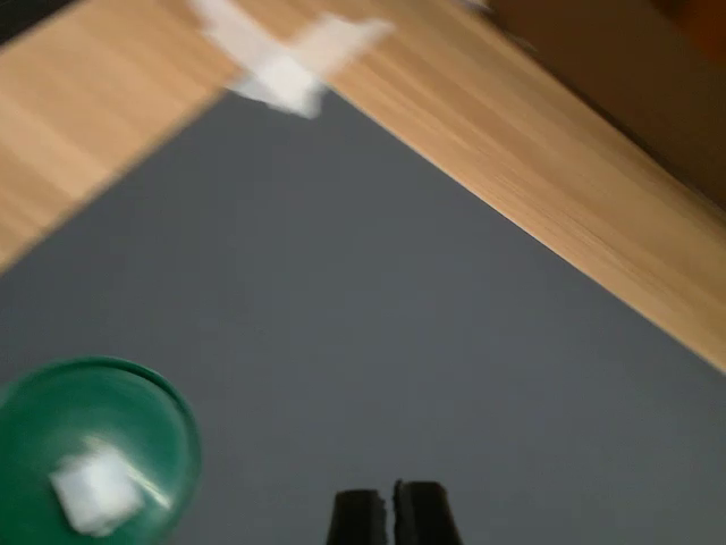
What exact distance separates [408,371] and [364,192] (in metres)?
0.111

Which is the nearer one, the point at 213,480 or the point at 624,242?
the point at 213,480

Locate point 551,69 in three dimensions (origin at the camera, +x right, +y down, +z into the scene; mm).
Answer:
(137, -149, 508)

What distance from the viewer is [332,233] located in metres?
0.380

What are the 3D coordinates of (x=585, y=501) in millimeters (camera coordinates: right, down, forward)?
(113, 116, 354)

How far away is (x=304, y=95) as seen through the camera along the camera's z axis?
1.382 feet

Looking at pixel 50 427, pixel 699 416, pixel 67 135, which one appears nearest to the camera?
pixel 50 427

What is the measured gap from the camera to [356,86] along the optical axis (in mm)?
439

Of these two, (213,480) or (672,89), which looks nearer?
(213,480)

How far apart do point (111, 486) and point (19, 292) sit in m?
0.098

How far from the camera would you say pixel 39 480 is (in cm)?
27.2

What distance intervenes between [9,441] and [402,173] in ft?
0.826

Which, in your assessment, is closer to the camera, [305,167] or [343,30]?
[305,167]

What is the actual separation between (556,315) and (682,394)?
0.288 feet

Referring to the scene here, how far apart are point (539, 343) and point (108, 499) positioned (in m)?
0.238

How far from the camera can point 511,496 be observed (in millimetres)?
341

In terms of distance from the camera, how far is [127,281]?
1.075 feet

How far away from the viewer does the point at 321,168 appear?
399mm

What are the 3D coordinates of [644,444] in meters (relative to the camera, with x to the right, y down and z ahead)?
(0.154, 0.094, 0.383)

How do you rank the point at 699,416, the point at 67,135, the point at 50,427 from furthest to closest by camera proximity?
the point at 699,416
the point at 67,135
the point at 50,427

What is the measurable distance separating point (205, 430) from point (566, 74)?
1.188 ft

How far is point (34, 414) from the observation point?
28.3 cm

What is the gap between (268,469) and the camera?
30.8 cm
